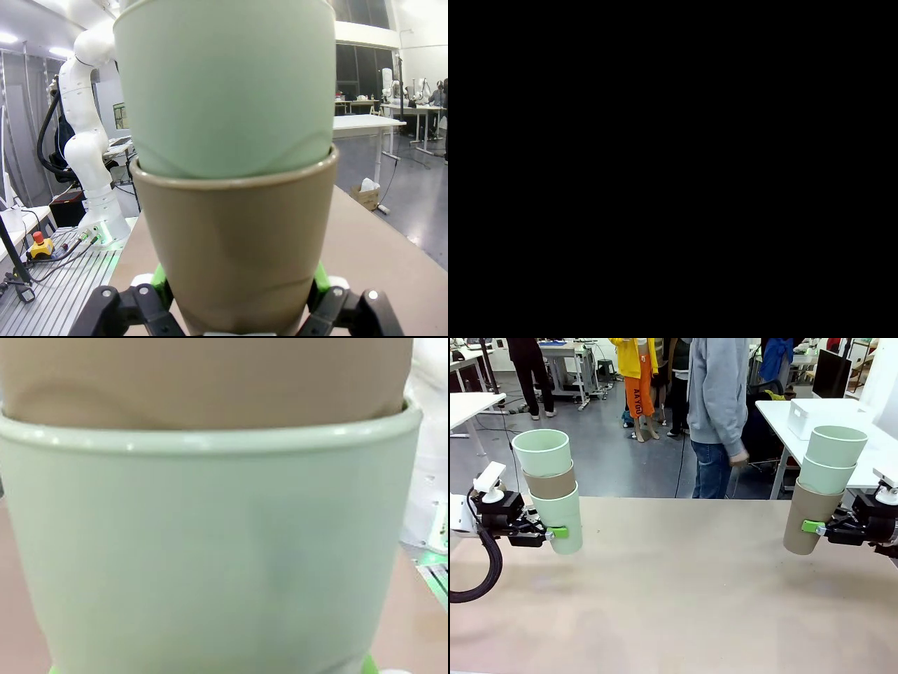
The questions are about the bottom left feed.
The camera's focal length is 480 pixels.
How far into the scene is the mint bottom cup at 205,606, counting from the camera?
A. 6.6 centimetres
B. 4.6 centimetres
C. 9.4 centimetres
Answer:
A. 6.6 centimetres
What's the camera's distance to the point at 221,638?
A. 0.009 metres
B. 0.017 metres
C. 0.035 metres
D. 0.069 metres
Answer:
D. 0.069 metres
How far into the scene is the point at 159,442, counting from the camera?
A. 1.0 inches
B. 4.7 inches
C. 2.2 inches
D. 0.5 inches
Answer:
C. 2.2 inches
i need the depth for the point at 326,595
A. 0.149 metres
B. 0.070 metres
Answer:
B. 0.070 metres
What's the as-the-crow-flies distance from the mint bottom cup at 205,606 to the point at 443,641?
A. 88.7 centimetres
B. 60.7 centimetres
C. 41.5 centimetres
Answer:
C. 41.5 centimetres
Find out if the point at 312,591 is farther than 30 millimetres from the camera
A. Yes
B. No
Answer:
A. Yes
